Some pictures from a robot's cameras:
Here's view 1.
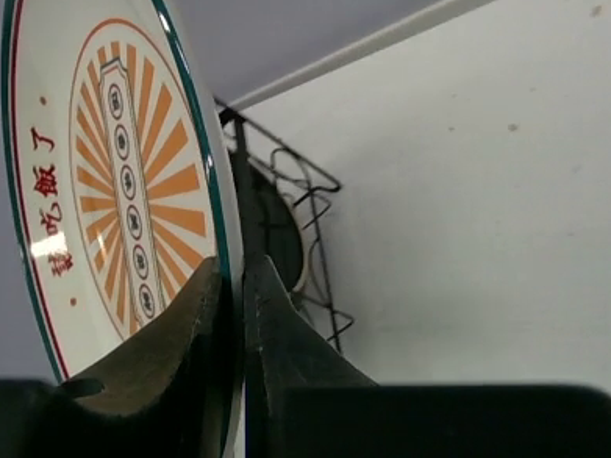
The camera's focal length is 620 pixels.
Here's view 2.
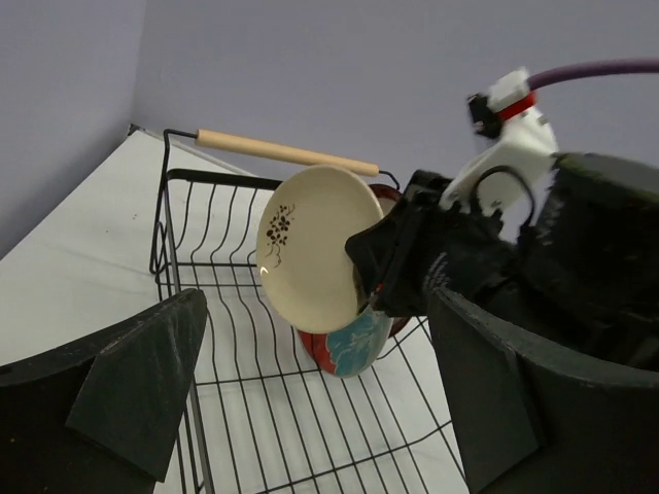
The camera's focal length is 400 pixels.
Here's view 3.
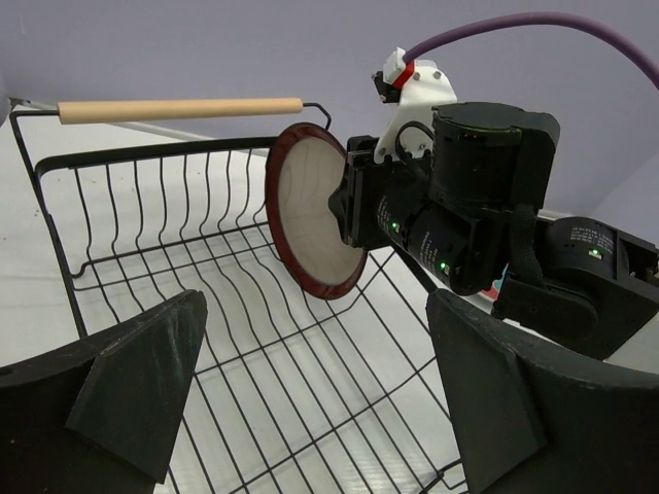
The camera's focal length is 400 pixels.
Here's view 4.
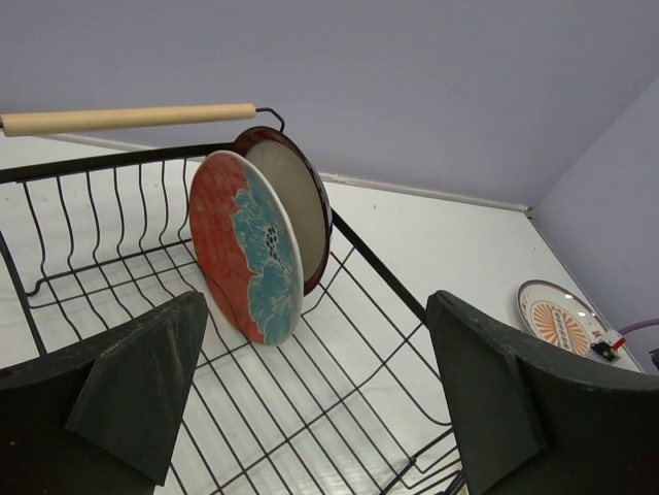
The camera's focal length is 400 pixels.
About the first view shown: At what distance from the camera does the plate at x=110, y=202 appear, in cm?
21.6 cm
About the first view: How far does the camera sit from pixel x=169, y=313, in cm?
10.6 cm
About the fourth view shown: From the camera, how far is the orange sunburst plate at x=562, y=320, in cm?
72.8 cm
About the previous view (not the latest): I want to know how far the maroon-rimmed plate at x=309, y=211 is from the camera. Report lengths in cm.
48.3 cm
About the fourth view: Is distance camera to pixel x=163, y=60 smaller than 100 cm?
Yes
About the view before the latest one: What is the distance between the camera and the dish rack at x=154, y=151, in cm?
39.9 cm
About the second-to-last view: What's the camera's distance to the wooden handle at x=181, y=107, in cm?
38.4 cm
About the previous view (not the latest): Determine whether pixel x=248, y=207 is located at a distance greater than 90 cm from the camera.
No
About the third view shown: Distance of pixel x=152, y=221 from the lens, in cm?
52.9 cm
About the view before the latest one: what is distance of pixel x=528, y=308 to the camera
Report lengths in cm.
23.6 cm
